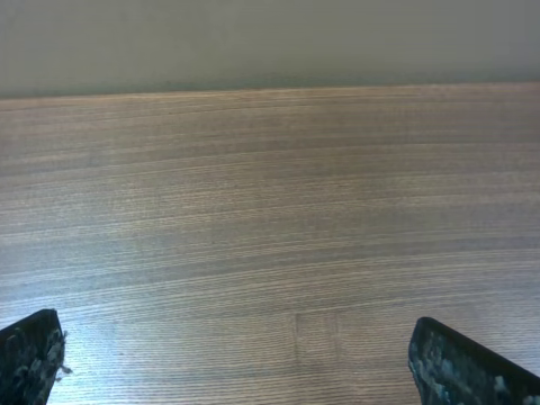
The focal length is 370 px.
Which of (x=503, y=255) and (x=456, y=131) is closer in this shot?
(x=503, y=255)

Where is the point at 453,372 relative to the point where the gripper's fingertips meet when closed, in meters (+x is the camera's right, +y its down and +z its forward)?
(0.048, 0.002, -0.015)

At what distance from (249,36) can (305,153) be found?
14.8 cm

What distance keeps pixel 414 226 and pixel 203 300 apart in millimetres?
230

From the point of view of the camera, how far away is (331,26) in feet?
1.368

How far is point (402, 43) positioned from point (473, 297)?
297 millimetres

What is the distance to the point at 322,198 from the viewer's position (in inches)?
15.75

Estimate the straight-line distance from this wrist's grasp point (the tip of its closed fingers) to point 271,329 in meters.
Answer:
0.251

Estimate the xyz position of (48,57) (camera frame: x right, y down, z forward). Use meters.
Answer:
(-0.258, -0.169, 0.405)

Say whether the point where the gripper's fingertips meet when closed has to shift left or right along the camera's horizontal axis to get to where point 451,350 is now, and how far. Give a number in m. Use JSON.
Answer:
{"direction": "right", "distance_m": 0.048}

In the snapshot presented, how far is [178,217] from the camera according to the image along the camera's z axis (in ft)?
1.234

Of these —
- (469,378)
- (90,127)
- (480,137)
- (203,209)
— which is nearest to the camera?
(469,378)

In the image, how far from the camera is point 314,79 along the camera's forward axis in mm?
482

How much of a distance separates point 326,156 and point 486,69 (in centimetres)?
26.2

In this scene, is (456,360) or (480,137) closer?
(456,360)

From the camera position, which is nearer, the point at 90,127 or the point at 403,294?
the point at 403,294

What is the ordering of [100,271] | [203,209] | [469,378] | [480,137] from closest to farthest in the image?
[469,378], [100,271], [203,209], [480,137]

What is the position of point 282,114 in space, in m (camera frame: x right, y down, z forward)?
(0.015, -0.109, 0.452)

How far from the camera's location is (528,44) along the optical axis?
0.473m

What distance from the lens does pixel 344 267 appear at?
36.5 centimetres

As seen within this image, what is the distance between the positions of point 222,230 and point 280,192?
7.6cm

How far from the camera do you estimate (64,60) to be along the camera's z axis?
410mm

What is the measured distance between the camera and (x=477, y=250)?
1.264ft

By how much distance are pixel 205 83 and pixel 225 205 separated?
0.180 metres

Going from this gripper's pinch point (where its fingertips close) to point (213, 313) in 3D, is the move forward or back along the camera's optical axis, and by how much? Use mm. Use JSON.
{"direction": "forward", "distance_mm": 239}

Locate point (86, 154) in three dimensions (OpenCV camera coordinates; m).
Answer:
(-0.212, -0.055, 0.405)

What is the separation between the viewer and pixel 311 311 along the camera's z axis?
0.343m
